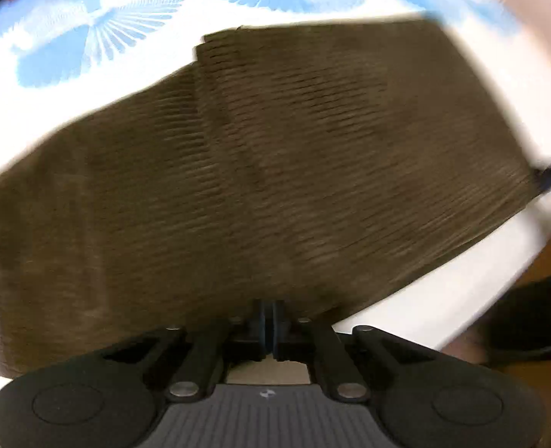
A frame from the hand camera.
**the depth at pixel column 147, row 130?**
7.1 in

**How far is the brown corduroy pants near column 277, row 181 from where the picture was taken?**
6.7 in

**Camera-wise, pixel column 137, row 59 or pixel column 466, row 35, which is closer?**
pixel column 137, row 59

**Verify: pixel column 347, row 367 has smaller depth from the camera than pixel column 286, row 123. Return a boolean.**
true

